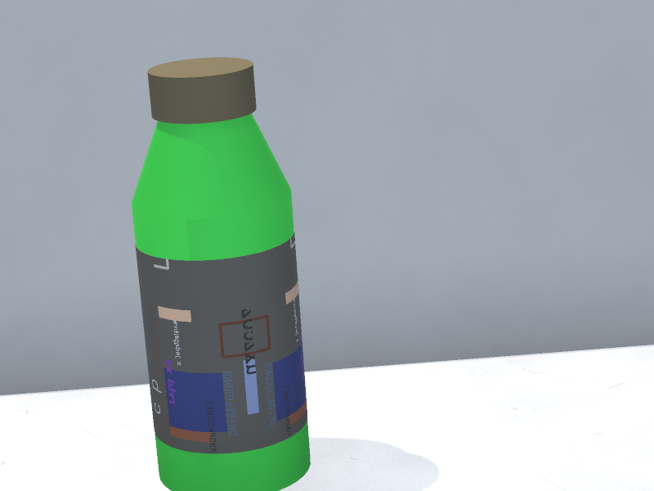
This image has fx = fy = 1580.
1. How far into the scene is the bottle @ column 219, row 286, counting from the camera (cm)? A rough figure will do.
44
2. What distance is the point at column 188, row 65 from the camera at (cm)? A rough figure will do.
45
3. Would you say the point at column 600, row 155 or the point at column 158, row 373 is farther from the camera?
point at column 600, row 155
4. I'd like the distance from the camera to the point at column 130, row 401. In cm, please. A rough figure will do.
54
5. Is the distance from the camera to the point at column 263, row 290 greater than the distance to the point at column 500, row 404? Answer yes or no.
no
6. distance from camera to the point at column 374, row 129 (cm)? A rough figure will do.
54
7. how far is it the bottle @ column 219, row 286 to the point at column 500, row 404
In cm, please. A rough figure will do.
12
